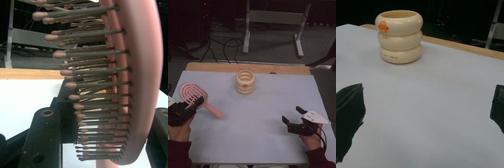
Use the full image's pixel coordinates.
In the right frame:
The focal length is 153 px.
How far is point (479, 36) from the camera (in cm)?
181.4
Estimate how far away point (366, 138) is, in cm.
19.4
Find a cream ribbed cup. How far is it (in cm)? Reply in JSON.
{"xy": [399, 37], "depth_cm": 31.0}
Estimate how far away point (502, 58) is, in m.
0.41
